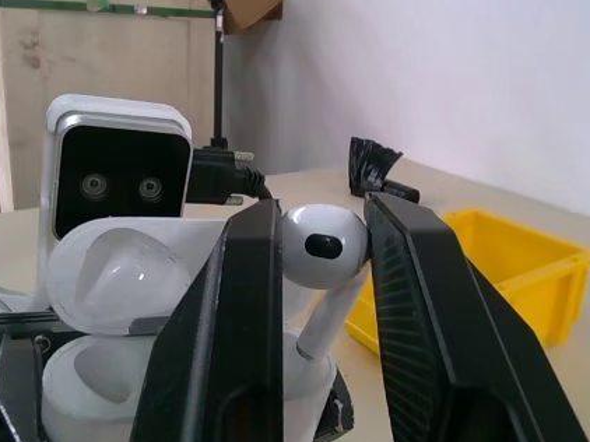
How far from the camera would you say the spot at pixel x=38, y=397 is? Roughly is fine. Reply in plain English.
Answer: 12cm from the camera.
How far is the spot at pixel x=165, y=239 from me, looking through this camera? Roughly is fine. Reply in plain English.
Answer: 13cm, roughly.
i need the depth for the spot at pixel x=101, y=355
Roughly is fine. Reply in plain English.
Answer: Approximately 12cm.
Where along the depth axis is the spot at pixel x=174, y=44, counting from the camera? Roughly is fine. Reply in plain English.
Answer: Close to 102cm.
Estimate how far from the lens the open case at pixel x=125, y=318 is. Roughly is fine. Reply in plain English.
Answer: Roughly 12cm.
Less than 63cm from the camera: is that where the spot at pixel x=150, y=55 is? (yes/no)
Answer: no
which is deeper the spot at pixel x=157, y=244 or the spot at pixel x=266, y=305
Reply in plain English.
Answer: The spot at pixel x=157, y=244, by depth.
